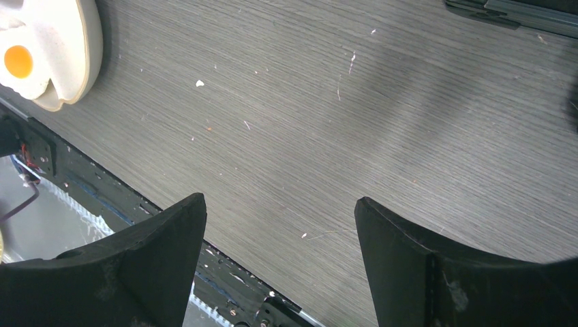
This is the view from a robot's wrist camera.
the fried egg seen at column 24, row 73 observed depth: 37.0cm.
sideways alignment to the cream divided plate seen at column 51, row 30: Left 26.4cm.
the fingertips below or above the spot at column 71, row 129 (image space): Below.
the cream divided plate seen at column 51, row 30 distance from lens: 33.4cm.
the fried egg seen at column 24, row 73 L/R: Left.
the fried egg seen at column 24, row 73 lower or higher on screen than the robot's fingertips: Higher.
